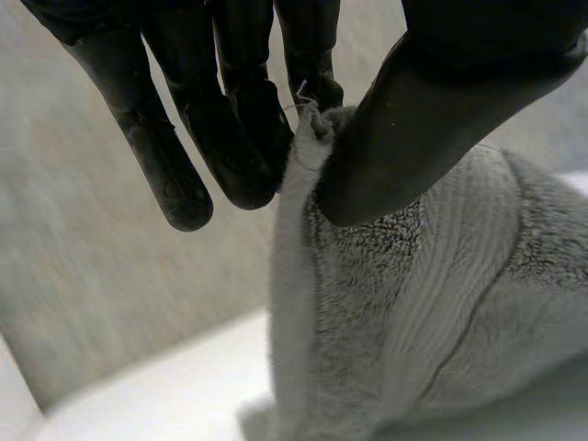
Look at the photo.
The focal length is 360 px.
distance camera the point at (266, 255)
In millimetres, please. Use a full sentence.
Seen from the camera, the point at (266, 255) lies at a depth of 699 mm.

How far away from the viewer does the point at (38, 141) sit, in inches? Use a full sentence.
The z-distance from the camera to the point at (38, 141) is 22.7 in.

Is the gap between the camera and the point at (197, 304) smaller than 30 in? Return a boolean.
true

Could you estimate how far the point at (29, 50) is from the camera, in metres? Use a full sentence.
The range from the camera to the point at (29, 50) is 0.567 m.

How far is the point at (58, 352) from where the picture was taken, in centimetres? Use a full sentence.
The point at (58, 352) sits 59.7 cm from the camera.

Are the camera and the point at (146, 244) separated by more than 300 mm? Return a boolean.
true

